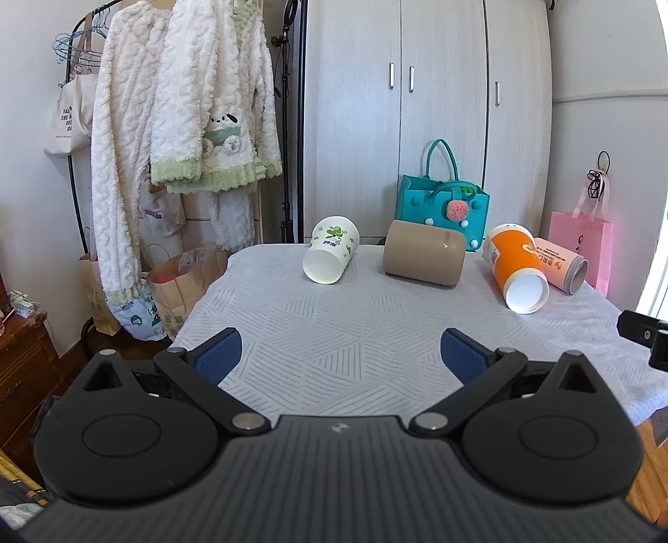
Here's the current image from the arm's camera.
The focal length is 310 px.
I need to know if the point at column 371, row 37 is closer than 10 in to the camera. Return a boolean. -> false
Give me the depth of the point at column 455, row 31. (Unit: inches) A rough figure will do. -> The depth is 34 in.
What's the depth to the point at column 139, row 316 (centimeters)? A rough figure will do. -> Depth: 96 cm.
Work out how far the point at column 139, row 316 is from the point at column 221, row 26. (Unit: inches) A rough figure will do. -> roughly 39 in
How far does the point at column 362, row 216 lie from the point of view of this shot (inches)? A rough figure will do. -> Roughly 44 in.
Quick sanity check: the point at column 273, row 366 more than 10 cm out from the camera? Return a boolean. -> true
